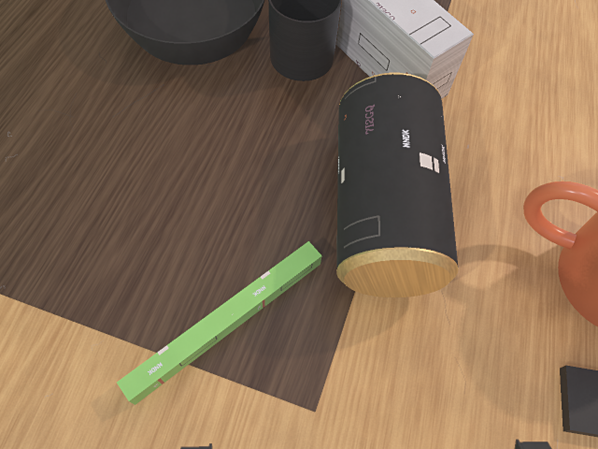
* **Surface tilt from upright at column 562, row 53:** 90 degrees
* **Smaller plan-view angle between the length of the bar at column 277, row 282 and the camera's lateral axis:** 39 degrees
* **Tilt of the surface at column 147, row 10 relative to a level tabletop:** 0 degrees
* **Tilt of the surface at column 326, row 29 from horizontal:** 90 degrees
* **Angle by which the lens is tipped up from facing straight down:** 27 degrees
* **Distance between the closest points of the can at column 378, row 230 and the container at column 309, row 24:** 49 millimetres
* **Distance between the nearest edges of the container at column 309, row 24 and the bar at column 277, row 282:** 136 millimetres
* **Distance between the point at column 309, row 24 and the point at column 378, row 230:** 156 millimetres
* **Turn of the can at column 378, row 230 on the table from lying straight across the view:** 88 degrees
